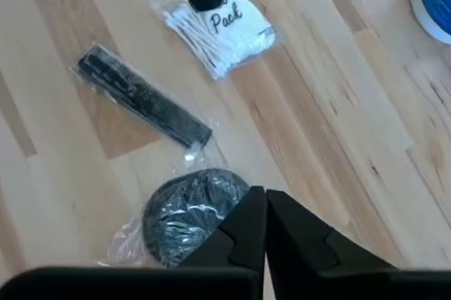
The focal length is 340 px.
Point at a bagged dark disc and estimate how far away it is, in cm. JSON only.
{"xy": [190, 204], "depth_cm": 27.0}
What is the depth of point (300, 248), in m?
0.065
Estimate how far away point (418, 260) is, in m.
0.340
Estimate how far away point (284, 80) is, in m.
0.345
